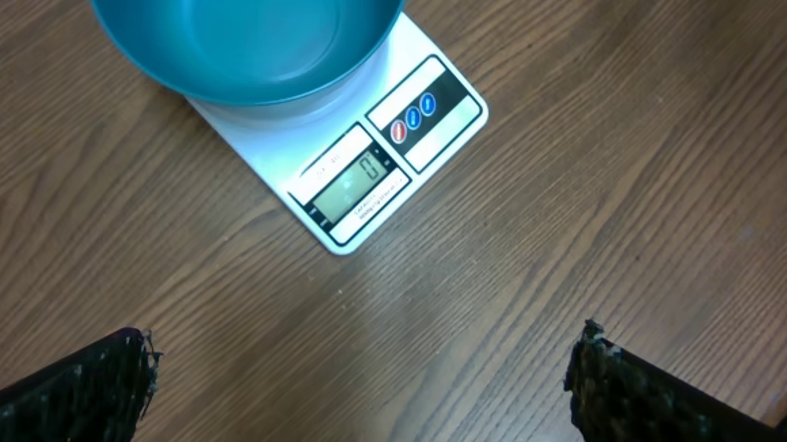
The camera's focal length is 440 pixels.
[INFO] the scale near (x=396, y=157) left-right offset: Right 2.2 centimetres
[INFO] the scale near (x=396, y=157) depth from viewpoint: 30.4 centimetres
